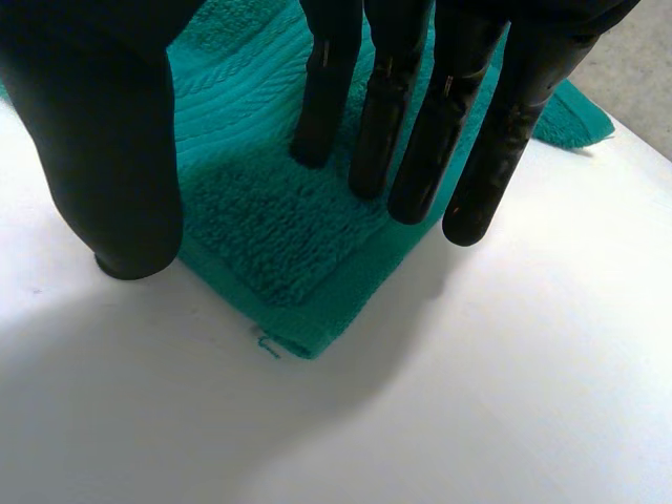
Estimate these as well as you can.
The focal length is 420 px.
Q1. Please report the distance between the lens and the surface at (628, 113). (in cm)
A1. That's 51.1 cm.

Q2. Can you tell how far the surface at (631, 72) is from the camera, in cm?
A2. Approximately 49.6 cm.

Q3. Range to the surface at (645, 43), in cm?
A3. Roughly 48.1 cm.

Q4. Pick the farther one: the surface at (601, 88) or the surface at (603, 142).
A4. That's the surface at (601, 88).

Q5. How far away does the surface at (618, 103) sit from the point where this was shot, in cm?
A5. 51.4 cm, roughly.

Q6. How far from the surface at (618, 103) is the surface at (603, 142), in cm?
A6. 11.4 cm or so.

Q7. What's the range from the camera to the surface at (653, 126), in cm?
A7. Roughly 49.9 cm.

